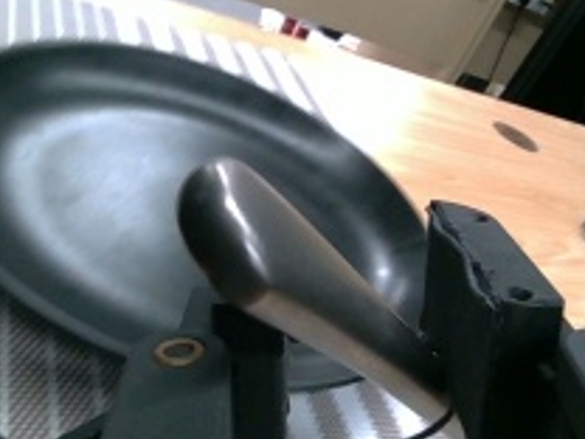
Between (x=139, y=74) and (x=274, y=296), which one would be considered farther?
(x=139, y=74)

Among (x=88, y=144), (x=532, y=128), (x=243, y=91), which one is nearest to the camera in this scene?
(x=88, y=144)

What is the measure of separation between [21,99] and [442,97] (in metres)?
0.412

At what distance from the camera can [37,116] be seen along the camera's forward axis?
0.845 feet

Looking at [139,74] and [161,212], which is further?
[139,74]

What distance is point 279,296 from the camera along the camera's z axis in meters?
0.065

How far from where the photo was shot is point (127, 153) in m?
0.278

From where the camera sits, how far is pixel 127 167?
271 mm

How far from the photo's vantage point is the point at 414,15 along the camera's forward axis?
1860 mm

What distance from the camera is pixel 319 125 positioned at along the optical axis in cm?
33.3

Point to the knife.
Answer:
(302, 268)

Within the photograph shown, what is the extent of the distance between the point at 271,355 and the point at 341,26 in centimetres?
183.9

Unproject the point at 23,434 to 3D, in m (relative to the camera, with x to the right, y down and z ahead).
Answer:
(-0.072, 0.057, 0.163)

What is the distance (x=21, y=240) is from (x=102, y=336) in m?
0.055

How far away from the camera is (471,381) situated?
0.083 meters

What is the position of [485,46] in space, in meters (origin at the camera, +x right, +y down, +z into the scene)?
(0.638, -0.572, 2.003)

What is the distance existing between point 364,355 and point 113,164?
21.3 cm

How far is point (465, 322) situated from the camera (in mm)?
85
